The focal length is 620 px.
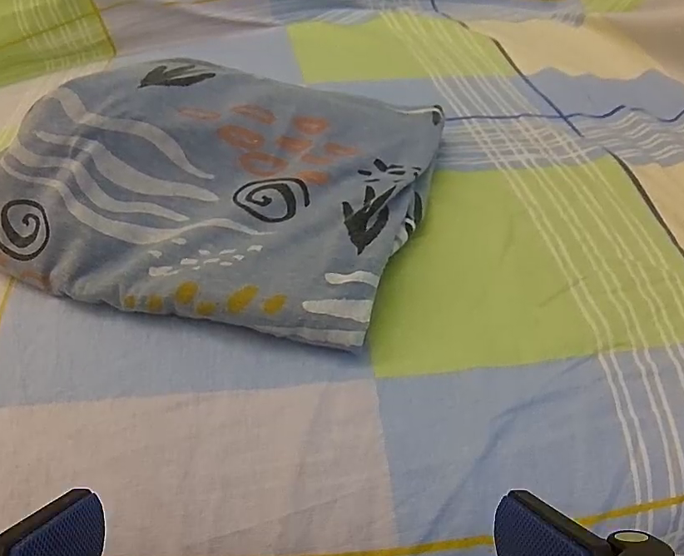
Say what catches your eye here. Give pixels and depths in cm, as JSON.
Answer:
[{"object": "garment", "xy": [200, 207], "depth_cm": 28.1}]

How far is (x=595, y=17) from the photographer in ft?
1.79

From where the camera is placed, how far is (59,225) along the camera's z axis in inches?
10.21

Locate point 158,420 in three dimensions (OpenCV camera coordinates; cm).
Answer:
(-6.9, 5.3, 22.2)

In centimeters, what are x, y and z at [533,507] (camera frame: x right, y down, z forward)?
(4.0, 4.6, 11.7)

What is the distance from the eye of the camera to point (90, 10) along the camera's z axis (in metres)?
0.51

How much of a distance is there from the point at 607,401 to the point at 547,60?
0.35m

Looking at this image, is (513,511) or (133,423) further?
(133,423)

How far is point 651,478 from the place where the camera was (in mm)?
207

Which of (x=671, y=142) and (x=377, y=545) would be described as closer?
(x=377, y=545)

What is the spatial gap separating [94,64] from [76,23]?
4.5cm

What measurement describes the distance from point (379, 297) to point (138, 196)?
11.9 centimetres

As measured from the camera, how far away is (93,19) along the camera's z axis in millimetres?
512

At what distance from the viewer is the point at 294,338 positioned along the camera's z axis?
238 mm

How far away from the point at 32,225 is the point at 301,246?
0.419 feet

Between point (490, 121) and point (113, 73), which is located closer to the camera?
point (113, 73)

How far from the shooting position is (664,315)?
0.25 metres

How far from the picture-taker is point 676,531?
200mm
